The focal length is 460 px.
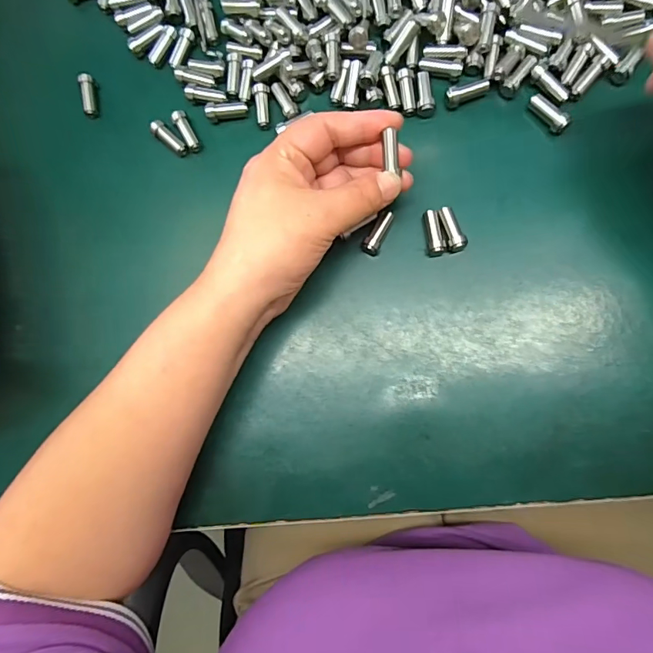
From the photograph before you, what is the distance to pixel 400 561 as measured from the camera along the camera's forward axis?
25.5 centimetres

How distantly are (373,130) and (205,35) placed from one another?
0.154 meters

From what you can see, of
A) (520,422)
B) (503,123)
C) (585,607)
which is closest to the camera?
(585,607)

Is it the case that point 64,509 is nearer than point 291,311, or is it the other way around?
point 64,509

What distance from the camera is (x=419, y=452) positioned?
260 millimetres

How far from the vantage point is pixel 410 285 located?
0.906 feet

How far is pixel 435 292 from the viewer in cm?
27.3

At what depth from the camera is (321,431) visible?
0.270 metres

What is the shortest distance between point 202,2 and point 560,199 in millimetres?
266

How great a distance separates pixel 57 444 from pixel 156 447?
0.166 ft

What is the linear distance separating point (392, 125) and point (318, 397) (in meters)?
0.157

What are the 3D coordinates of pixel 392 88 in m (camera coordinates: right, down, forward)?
(0.041, -0.148, 0.285)

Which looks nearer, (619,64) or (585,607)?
(585,607)

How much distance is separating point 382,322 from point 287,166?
104 millimetres

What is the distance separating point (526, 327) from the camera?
0.869 ft

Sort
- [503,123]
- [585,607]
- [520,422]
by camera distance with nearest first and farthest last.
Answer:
[585,607] < [520,422] < [503,123]

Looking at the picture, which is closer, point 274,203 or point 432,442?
point 274,203

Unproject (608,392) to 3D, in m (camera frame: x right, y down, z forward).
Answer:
(0.158, 0.037, 0.255)

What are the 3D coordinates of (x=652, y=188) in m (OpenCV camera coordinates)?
(0.192, -0.081, 0.268)

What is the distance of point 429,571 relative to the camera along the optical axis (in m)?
0.243

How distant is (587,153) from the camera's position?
27.5 centimetres

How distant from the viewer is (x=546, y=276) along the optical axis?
0.269 metres

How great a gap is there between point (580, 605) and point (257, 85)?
0.336m
